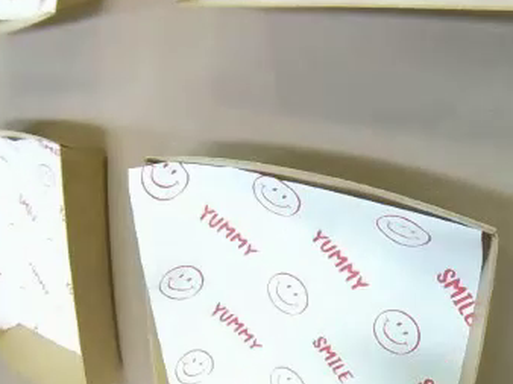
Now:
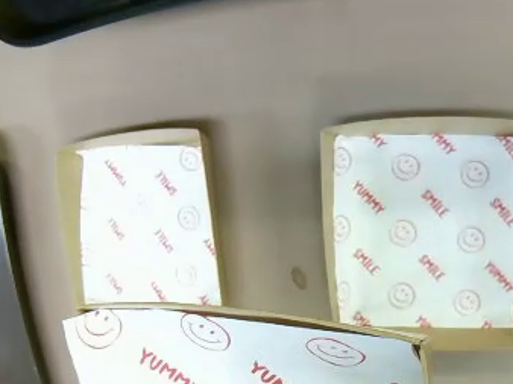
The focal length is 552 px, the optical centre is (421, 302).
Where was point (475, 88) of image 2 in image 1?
out of view
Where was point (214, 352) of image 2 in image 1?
moved
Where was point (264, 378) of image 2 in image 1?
moved
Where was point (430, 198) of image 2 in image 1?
out of view
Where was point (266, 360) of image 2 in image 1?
moved
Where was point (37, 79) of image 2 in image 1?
out of view
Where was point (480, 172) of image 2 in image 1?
out of view
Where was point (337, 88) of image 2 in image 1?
out of view
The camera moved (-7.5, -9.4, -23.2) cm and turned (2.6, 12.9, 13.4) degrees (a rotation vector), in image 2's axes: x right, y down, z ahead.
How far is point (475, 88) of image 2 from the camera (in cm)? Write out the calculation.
Same point in image 1: out of view, so can't triangulate
Depth ≈ 33.0 cm
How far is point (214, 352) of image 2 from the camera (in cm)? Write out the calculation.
Same point in image 1: it moved, so can't triangulate
Depth ≈ 15.7 cm
